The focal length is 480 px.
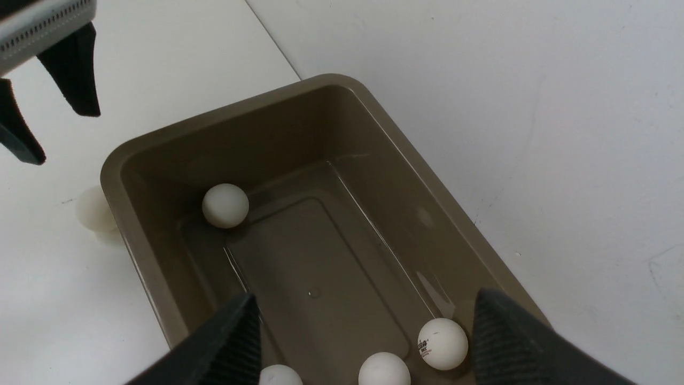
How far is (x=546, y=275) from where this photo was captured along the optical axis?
333mm

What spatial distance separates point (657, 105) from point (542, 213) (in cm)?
10.8

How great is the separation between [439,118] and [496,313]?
0.907 ft

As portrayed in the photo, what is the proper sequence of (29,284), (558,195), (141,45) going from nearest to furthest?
(558,195) < (29,284) < (141,45)

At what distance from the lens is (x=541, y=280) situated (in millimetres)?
338

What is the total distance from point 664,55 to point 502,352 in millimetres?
172

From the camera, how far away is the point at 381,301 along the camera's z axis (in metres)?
0.432

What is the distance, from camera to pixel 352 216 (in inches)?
18.54

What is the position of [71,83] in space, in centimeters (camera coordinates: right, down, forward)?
(-21.0, -8.8, 36.4)

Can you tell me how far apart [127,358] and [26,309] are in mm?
93

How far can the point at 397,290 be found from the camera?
439mm

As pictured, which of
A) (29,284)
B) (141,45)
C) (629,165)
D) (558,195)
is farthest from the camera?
(141,45)

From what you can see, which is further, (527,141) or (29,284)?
(29,284)

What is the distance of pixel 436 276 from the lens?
418mm

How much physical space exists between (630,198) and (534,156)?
6.2 centimetres

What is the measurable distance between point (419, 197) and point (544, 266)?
114mm

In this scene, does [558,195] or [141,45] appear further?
[141,45]

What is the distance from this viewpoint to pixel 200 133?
1.297 feet

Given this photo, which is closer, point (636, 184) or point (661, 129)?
point (661, 129)

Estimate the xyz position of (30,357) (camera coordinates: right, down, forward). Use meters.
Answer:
(-0.248, 0.120, 0.374)

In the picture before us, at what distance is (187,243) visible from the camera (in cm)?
43.6

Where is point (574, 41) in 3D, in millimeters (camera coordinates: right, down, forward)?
(109, -78, 238)

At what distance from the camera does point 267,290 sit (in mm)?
423
